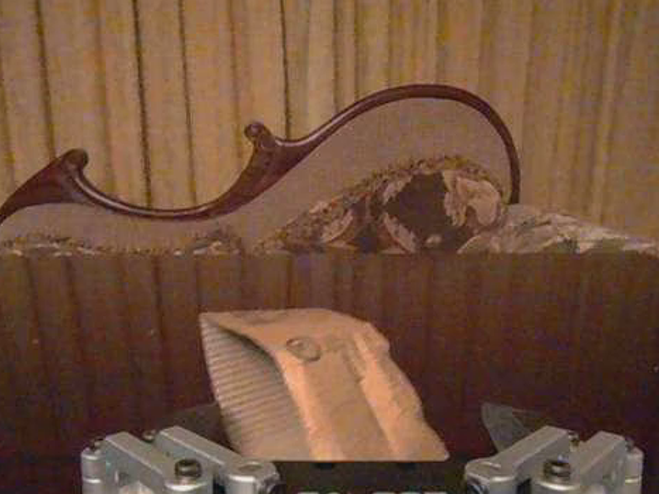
Q1. Estimate how far from the lens the point at x=448, y=67 is. A rough figure will do. Tell me briefly.
A1. Roughly 2.2 metres from the viewpoint.

Q2. Now find how far the point at x=288, y=174 is from the point at x=448, y=67. A rough figure will do. Tell me briefly.
A2. That's roughly 0.9 metres.

Q3. What distance separates the point at x=10, y=213 from the camera? A rough figure will do. Tell me briefly.
A3. Looks like 1.7 metres.

Q4. For this image, determine the depth of the point at x=267, y=182. A rough figure will do. Tell me briefly.
A4. Roughly 1.7 metres from the viewpoint.

Q5. does the point at x=288, y=174 sit further than 2 metres away from the lens
A5. no

Q6. Report the depth value at the point at x=117, y=78. A rough figure will do. Tell me briefly.
A6. It's roughly 2.2 metres from the lens.

Q7. Along the viewing direction, how far away is the point at x=428, y=298? A rough figure will do. Tell me briefly.
A7. 0.4 metres from the camera.

